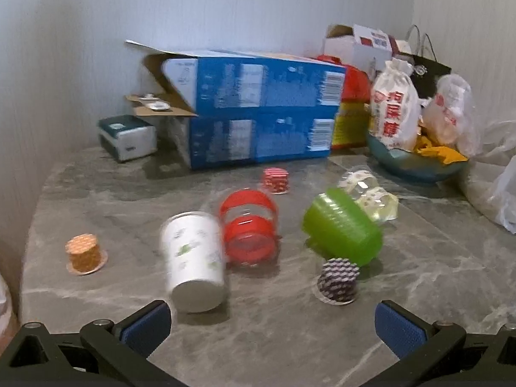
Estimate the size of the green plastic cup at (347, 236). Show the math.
Actual size ≈ 9.6 cm
Opposite edges: (313, 200), (370, 260)
Size in the image = √((370 − 313)² + (260 − 200)²) = 83 px
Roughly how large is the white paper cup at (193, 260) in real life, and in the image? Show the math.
Actual size ≈ 9.7 cm
Opposite edges: (188, 212), (200, 311)
Size in the image = √((200 − 188)² + (311 − 212)²) = 100 px
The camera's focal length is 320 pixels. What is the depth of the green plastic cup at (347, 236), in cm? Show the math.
Distance = focal length × actual size / size in the image = 320 × 9.6 / 83 = 37.0 cm
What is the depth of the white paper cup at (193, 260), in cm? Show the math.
Distance = focal length × actual size / size in the image = 320 × 9.7 / 100 = 31.0 cm
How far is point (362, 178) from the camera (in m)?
0.430
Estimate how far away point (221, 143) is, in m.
0.537
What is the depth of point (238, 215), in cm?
33.6
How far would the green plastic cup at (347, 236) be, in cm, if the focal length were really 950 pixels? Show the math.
Distance = focal length × actual size / size in the image = 950 × 9.6 / 83 = 109.9 cm
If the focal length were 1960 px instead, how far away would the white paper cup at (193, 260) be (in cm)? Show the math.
Distance = focal length × actual size / size in the image = 1960 × 9.7 / 100 = 190.1 cm
